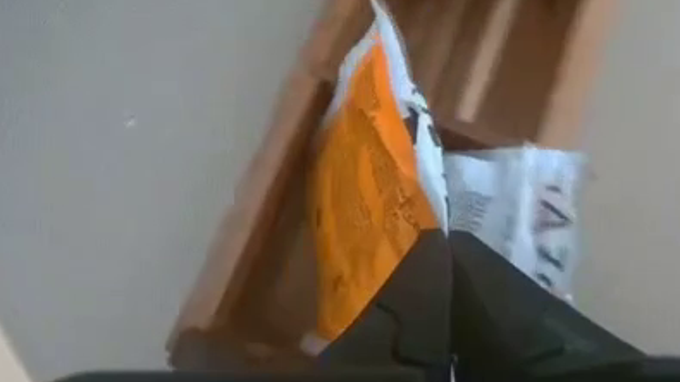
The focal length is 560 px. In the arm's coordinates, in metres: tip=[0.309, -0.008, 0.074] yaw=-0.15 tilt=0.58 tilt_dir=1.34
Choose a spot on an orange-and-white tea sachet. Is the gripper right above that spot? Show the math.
Orange-and-white tea sachet: at (364, 191)
Where the gripper would land: (409, 266)
Gap right in the picture ≈ -0.017 m
Gap up in the picture ≈ 0.016 m
Picture right, in the arm's axes = (cos(yaw), sin(yaw)) = (cos(-0.15), sin(-0.15)) = (0.989, -0.149)
Picture up, in the arm's axes = (-sin(yaw), cos(yaw)) = (0.149, 0.989)
Move = gap right * picture right + gap up * picture up = -0.017 * (0.989, -0.149) + 0.016 * (0.149, 0.989) = (-0.014, 0.018) m
Target = tip + move = (0.309, -0.008) + (-0.014, 0.018) = (0.295, 0.010) m
Length of the move = sqrt((-0.014)^2 + 0.018^2) = 0.023 m
Lined up (within 0.02 m)? 0.023 >= 0.02, so no
